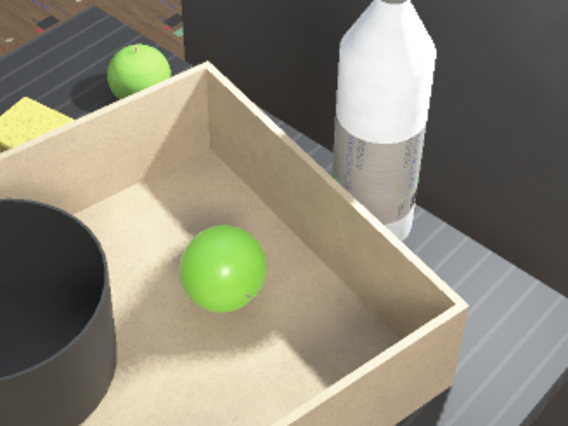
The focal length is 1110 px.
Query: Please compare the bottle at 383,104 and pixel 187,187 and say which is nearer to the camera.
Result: the bottle at 383,104
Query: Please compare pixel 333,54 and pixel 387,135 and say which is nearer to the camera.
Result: pixel 387,135
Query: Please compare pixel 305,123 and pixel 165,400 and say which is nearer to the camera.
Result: pixel 165,400
